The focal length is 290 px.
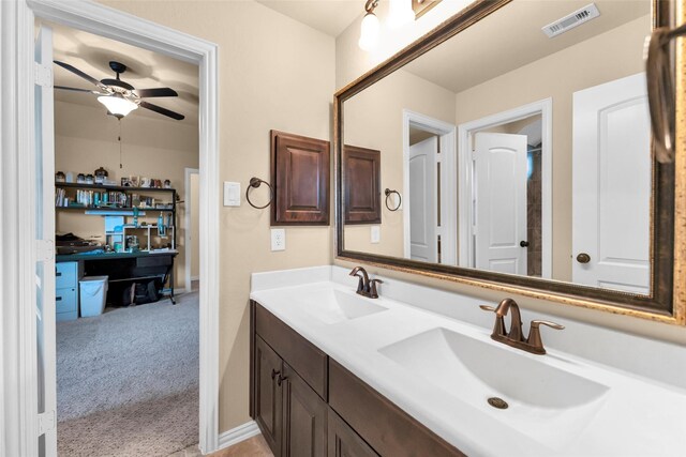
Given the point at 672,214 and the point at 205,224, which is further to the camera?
the point at 205,224

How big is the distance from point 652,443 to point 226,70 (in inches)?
77.6

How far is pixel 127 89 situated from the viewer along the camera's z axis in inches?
107

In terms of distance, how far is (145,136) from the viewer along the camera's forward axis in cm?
447

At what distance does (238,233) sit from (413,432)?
1258mm

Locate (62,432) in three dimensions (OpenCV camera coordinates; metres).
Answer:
(-1.60, 1.17, 1.63)

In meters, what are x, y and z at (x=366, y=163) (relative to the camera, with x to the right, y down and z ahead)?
(0.13, -0.38, 1.65)

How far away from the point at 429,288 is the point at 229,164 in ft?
3.88

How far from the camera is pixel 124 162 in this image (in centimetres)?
433

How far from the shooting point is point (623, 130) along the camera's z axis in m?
0.76

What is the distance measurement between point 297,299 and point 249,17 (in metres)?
1.57

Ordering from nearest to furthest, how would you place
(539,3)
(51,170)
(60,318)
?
(539,3), (51,170), (60,318)

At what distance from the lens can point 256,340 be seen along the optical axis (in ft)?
5.03

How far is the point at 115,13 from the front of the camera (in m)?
1.24

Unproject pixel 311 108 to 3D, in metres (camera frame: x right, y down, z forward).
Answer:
(-0.20, -0.76, 1.80)

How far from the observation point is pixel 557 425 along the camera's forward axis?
0.68 meters

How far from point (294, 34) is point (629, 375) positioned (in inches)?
83.6

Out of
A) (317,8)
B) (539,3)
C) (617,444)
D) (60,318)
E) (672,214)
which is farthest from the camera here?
(60,318)

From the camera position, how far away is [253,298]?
1.55m

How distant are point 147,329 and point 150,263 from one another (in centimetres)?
129

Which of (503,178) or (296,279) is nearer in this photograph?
(503,178)

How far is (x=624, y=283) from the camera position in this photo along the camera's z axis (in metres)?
0.76

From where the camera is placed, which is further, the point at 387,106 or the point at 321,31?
the point at 321,31
